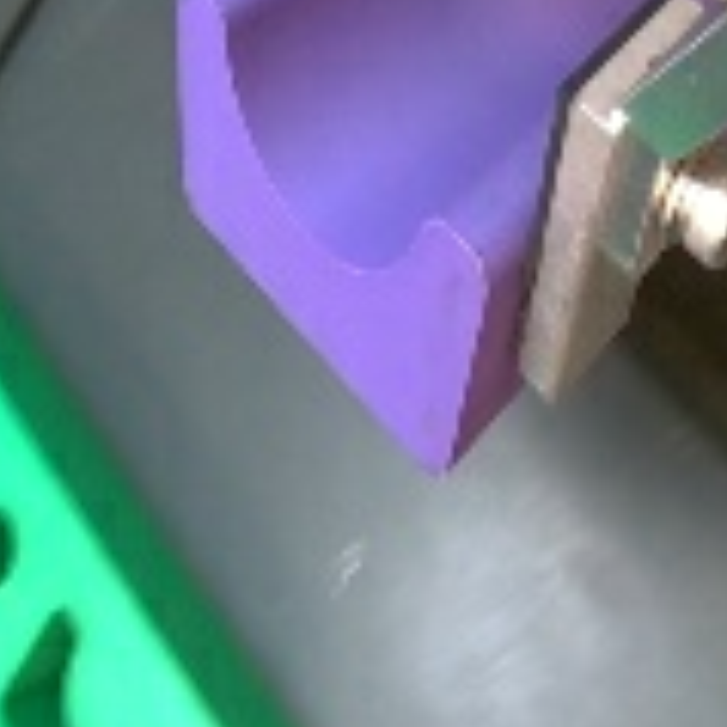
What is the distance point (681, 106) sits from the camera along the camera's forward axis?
11.0cm

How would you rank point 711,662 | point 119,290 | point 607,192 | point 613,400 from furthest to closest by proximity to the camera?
point 119,290, point 613,400, point 711,662, point 607,192

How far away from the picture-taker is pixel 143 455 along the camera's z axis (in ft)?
1.196

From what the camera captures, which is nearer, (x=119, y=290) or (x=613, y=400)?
(x=613, y=400)

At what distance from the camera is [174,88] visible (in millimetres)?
384

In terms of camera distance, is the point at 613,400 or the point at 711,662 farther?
the point at 613,400

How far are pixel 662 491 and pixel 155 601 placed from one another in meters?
0.166

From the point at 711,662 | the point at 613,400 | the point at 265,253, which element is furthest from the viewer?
the point at 613,400

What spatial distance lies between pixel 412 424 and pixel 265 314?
0.213 metres

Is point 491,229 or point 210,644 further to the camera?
point 210,644

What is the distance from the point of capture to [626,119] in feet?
0.362

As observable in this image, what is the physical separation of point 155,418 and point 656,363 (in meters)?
0.187

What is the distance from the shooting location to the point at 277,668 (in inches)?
13.17

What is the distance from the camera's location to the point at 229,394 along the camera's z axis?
1.169 ft

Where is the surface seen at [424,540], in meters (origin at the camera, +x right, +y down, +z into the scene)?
(0.021, 0.045, 0.324)

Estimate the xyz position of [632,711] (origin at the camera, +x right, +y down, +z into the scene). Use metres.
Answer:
(0.082, 0.080, 0.294)

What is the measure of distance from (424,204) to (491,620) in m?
0.179

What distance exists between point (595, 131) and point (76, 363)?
305 millimetres

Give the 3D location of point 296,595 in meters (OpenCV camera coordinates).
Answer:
(-0.024, 0.061, 0.336)

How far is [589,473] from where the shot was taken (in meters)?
0.309

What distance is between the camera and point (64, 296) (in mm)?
387

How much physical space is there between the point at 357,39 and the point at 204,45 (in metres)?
0.027

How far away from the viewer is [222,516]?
1.148ft
